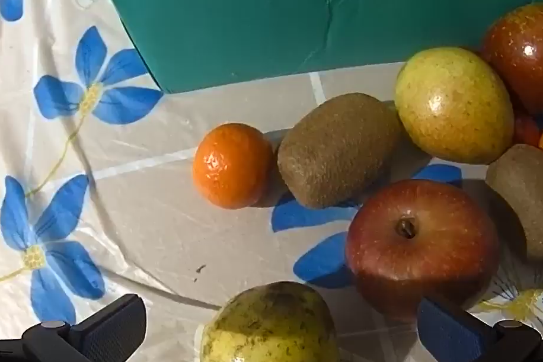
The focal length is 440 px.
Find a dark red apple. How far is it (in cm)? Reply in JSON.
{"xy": [540, 50], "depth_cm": 19.1}
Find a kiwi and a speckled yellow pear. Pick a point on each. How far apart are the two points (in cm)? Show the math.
Kiwi: at (339, 149), depth ≈ 20.6 cm
Speckled yellow pear: at (451, 100), depth ≈ 19.7 cm
Difference in the image plane ≈ 5.8 cm
Depth difference = 20.6 - 19.7 = 0.9 cm
Total distance = sqrt(difference in the image plane^2 + depth difference^2) = sqrt(5.8^2 + 0.9^2) = 5.9 cm
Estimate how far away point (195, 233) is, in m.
0.24
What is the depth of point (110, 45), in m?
0.29
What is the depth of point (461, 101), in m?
0.20
